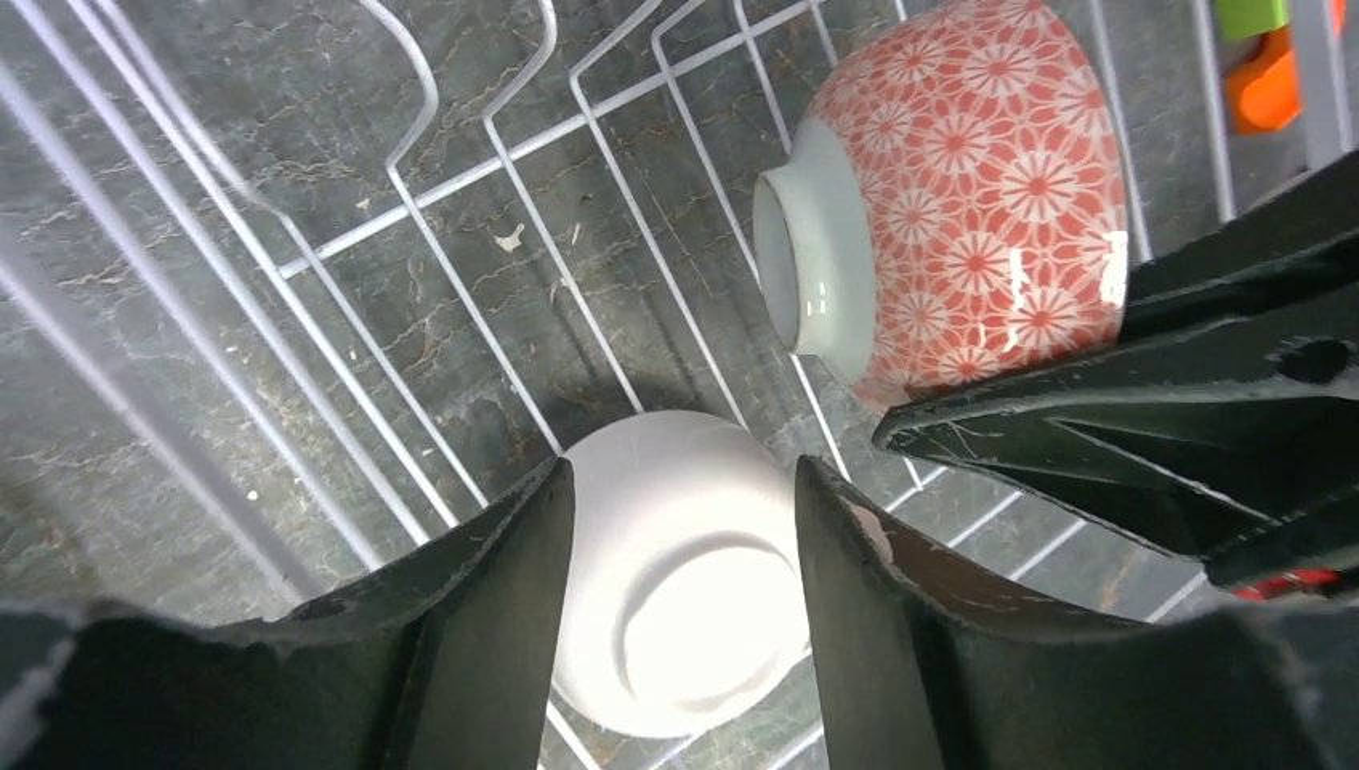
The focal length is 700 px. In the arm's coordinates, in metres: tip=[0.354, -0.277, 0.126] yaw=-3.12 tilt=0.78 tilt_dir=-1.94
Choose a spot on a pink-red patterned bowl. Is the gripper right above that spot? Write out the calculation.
Pink-red patterned bowl: at (962, 178)
Spot straight below the gripper: (574, 389)
Gap right in the picture ≈ 0.052 m
Gap up in the picture ≈ 0.060 m
Picture right, in the arm's axes = (cos(yaw), sin(yaw)) = (cos(-3.12), sin(-3.12)) = (-1.000, -0.022)
Picture up, in the arm's axes = (-sin(yaw), cos(yaw)) = (0.022, -1.000)
Move = gap right × picture right + gap up × picture up = 0.052 × (-1.000, -0.022) + 0.060 × (0.022, -1.000) = (-0.051, -0.061) m
New position = tip + move = (0.354, -0.277) + (-0.051, -0.061) = (0.303, -0.338) m
Length of the move = √((-0.051)² + (-0.061)²) = 0.080 m
Lined up (within 0.02 m)? 0.080 ≥ 0.02, so no
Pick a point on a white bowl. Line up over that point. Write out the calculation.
White bowl: at (680, 578)
Spot straight below the gripper: (574, 389)
Gap right in the picture ≈ 0.012 m
Gap up in the picture ≈ -0.042 m
Picture right, in the arm's axes = (cos(yaw), sin(yaw)) = (cos(-3.12), sin(-3.12)) = (-1.000, -0.022)
Picture up, in the arm's axes = (-sin(yaw), cos(yaw)) = (0.022, -1.000)
Move = gap right × picture right + gap up × picture up = 0.012 × (-1.000, -0.022) + (-0.042) × (0.022, -1.000) = (-0.013, 0.042) m
New position = tip + move = (0.354, -0.277) + (-0.013, 0.042) = (0.341, -0.235) m
Length of the move = √((-0.013)² + 0.042²) = 0.044 m
Already lined up (within 0.02 m)? 0.044 ≥ 0.02, so no
